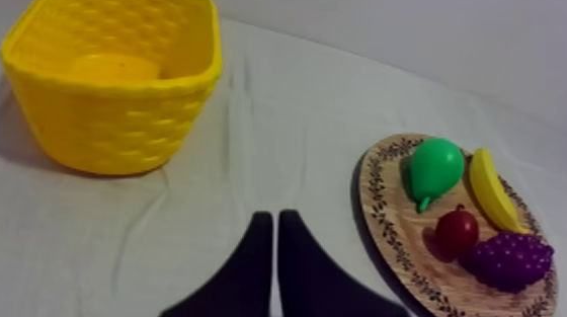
what depth is point (x=70, y=87) at
(in centimetres) Leave out the unit.
24.3
am i right that point (x=457, y=257) is further from camera than point (x=434, y=23)
no
Please tell me the depth of point (x=77, y=142) as seen from the camera. (in centimetres) Leave out the unit.
29.0
What is the distance between the camera and the board at (x=390, y=234), in centimetres? Leave out the unit.
39.4
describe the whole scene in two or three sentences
The gripper's dark fingers point into a scene laid out on a white, slightly wrinkled cloth. A yellow woven-texture basket is at the upper left, and its visible interior looks empty. On the right, a round wooden plate with a dark leafy border holds a green pear-shaped item, a yellow banana, a small red fruit and a bunch of purple grapes.
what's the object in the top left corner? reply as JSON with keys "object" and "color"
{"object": "basket", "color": "yellow"}
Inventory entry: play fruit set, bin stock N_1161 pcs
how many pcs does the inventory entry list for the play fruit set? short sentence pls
The entry lists N_1161 pcs.
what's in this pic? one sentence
A yellow basket and a round wooden plate of toy-like fruit sit on a white cloth, with dark gripper fingers at the bottom edge.
